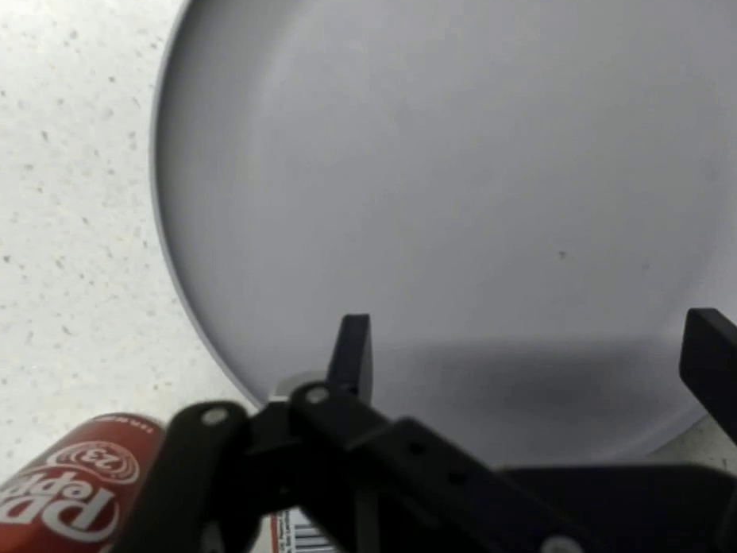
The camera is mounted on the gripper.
Need depth of the surface at (98, 226) from the camera. (in centimetres) Just the number.
Answer:
25.2
Need depth of the surface at (11, 121) from the camera. (in centimetres) Just the number.
Answer:
24.7
Need depth of the surface at (517, 91) from the camera. (in centimetres) Just the number.
Answer:
22.9
Need depth of the surface at (345, 287) from the camera. (in centimetres) Just the number.
Answer:
24.5
Need depth of the surface at (623, 438) from the camera. (in centimetres) Just the number.
Answer:
24.2
Need depth of the surface at (148, 143) from the camera. (in centimetres) Just the number.
Answer:
22.6
depth of the surface at (429, 123)
(in centimetres) Just the number.
Answer:
23.3
